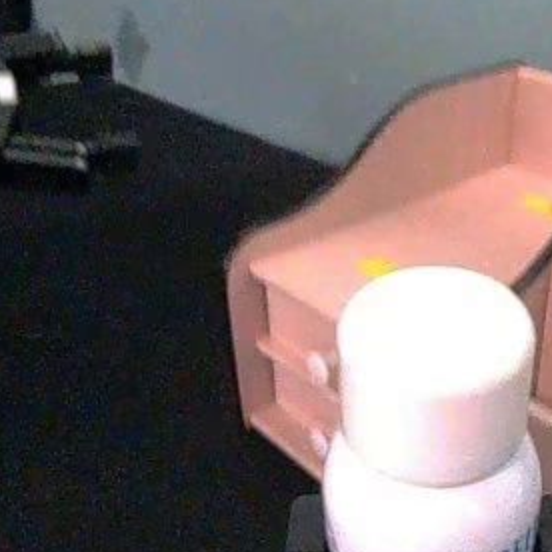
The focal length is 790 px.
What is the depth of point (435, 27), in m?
0.538
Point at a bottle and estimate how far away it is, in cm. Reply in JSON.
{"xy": [431, 477], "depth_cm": 12.6}
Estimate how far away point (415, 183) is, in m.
0.386
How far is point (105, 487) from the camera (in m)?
0.331
